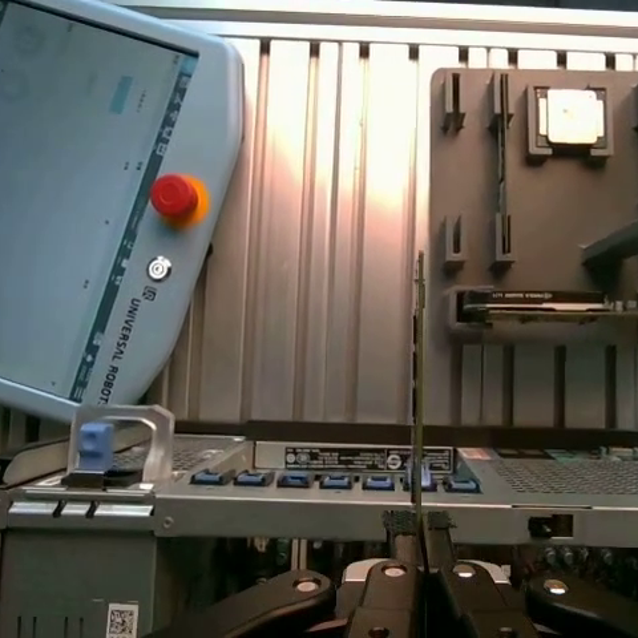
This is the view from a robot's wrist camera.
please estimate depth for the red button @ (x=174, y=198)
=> about 345 millimetres
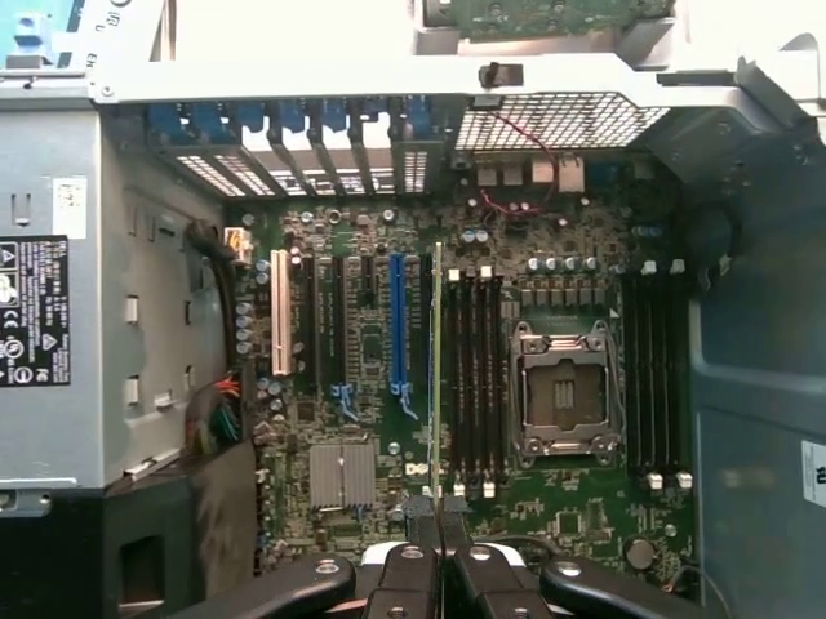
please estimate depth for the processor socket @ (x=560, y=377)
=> about 359 millimetres
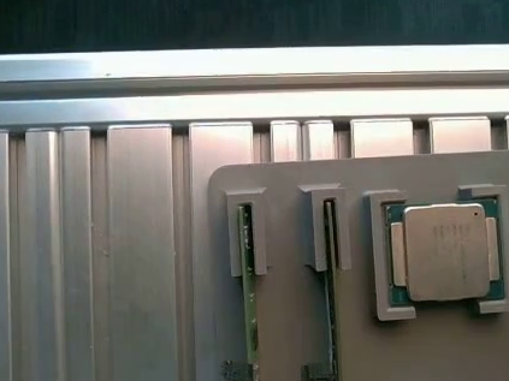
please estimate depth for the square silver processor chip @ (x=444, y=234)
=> about 213 millimetres
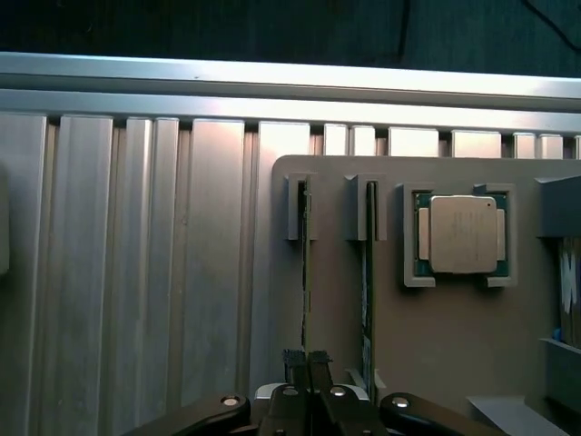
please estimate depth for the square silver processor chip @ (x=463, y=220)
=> about 196 millimetres
